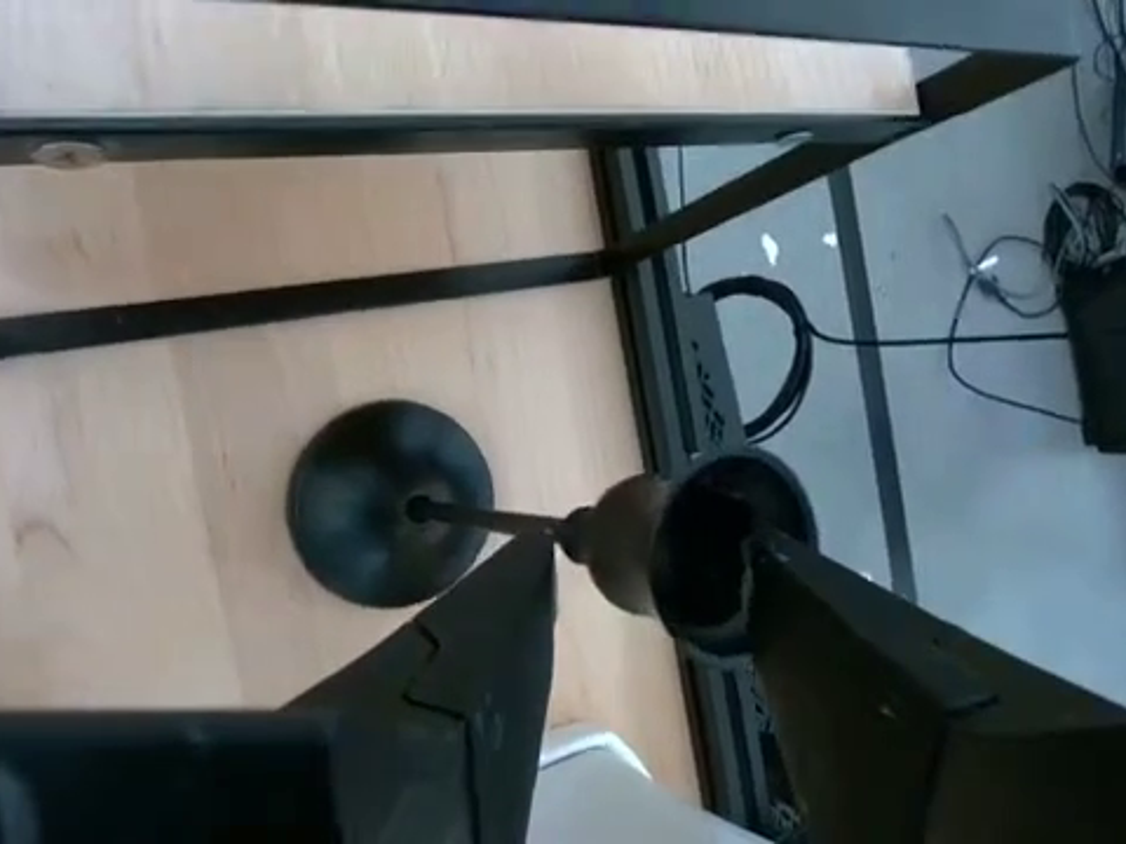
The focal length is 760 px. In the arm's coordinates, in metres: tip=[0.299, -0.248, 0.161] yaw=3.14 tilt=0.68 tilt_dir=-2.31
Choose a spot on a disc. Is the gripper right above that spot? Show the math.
Disc: at (392, 453)
Going straight down, the gripper lands at: (372, 538)
Error right in the image: about 0.006 m
Error up in the image: about 0.027 m
Image right, in the arm's axes = (cos(yaw), sin(yaw)) = (cos(3.14), sin(3.14)) = (-1.000, 0.002)
Image up, in the arm's axes = (-sin(yaw), cos(yaw)) = (-0.002, -1.000)
Move = error right * image right + error up * image up = 0.006 * (-1.000, 0.002) + 0.027 * (-0.002, -1.000) = (-0.006, -0.027) m
Target = tip + move = (0.299, -0.248) + (-0.006, -0.027) = (0.293, -0.275) m
Distance to move = sqrt((-0.006)^2 + (-0.027)^2) = 0.028 m
Lined up (within 0.02 m)? 0.028 >= 0.02, so no
